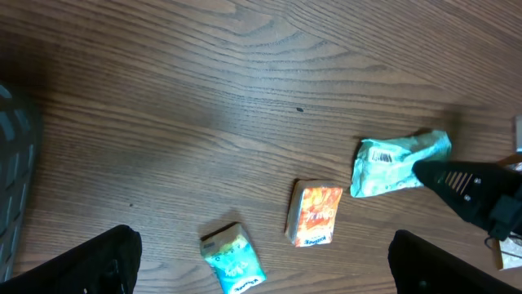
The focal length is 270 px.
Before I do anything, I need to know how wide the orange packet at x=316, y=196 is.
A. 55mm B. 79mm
A
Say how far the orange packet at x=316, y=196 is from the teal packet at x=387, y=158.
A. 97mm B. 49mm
A
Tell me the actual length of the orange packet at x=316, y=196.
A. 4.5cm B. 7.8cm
B
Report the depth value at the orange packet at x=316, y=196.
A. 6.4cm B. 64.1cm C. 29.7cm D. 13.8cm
C
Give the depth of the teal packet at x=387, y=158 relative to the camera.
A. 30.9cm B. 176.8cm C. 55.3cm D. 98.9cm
A
